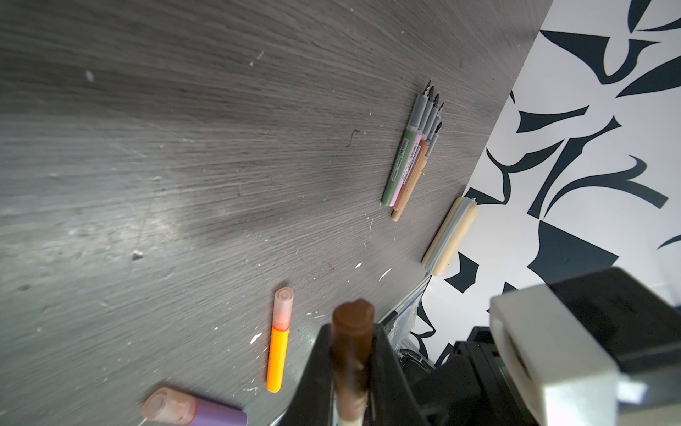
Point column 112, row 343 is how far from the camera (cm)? 12.0
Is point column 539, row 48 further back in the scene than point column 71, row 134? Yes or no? Yes
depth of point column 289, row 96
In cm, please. 13.2
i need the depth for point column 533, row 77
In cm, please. 50.1
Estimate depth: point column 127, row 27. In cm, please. 7.9
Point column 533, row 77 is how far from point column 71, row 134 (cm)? 67.9
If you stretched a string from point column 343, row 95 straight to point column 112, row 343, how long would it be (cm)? 18.3
